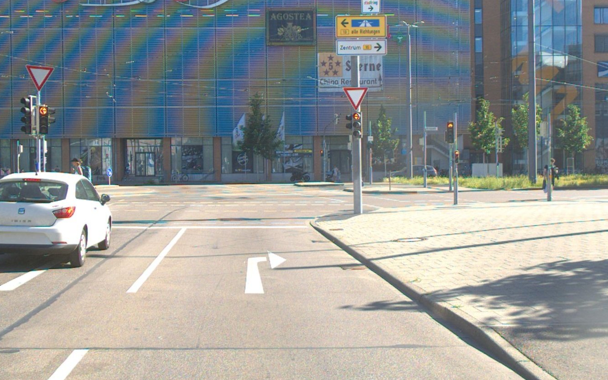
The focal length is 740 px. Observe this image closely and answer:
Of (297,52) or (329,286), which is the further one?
(297,52)

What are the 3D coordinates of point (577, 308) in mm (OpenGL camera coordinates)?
(2921, -1200, -7963)

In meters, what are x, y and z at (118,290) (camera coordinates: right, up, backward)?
(-2.43, -1.26, -9.65)

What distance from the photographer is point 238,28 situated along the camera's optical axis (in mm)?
77830

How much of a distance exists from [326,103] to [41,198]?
68292mm

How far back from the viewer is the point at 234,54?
3066 inches

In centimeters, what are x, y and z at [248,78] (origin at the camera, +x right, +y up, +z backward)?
(-594, 1131, -7813)

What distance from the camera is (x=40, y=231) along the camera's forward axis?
1094cm

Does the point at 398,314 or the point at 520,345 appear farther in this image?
the point at 398,314

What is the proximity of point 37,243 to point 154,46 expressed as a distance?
69.2 m

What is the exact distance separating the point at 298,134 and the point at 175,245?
63744 mm

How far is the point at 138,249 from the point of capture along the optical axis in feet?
47.7

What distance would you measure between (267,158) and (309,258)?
57723 millimetres

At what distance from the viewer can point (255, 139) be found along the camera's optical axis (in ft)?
227

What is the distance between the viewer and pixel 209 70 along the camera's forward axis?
77815 millimetres

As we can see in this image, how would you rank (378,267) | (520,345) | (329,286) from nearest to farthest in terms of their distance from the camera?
(520,345) → (329,286) → (378,267)

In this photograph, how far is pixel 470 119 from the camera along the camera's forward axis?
7937cm

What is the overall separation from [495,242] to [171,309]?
7614 millimetres

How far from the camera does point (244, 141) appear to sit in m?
76.3

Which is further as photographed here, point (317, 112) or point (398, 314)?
point (317, 112)

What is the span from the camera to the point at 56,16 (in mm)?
76703

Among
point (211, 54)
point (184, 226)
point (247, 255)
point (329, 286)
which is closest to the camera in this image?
point (329, 286)

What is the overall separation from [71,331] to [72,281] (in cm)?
336
